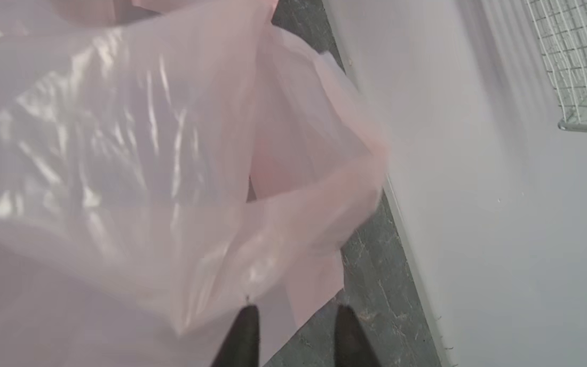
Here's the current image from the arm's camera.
Depth estimate for the surface at (387, 343), please.
(A) 20.0 inches (B) 9.2 inches (C) 43.3 inches
-> A
Is the surface at (579, 348) less than 7 inches away from where the picture was taken?
(A) Yes (B) No
-> B
From the camera, how far is the surface at (310, 21)?
(A) 10.9 inches (B) 6.4 inches (C) 18.6 inches (D) 3.8 inches
-> C
Is the surface at (506, 257) less than 10 inches out from the lens?
(A) Yes (B) No
-> B
From the camera, how far is the surface at (352, 249)?
(A) 19.1 inches (B) 41.0 inches (C) 8.9 inches
-> A
